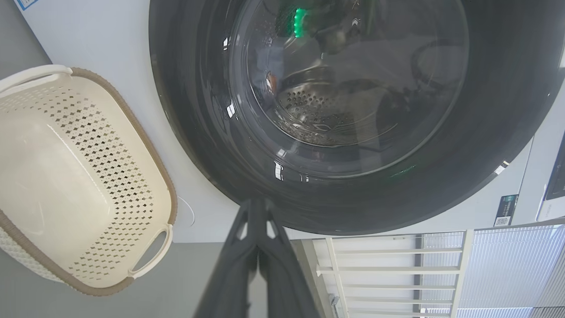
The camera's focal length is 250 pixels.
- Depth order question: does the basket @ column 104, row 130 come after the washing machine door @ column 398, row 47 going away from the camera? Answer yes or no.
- Yes
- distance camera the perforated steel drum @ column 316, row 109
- I'd say 37 centimeters.
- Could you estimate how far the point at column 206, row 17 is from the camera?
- Around 28 centimeters.
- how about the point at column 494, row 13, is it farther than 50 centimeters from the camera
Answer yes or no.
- No
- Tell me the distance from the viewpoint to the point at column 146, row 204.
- Approximately 45 centimeters.
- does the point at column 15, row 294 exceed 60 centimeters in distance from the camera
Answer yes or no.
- No
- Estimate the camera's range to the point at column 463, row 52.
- That's 28 centimeters.
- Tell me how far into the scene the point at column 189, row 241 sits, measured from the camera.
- I'd say 56 centimeters.
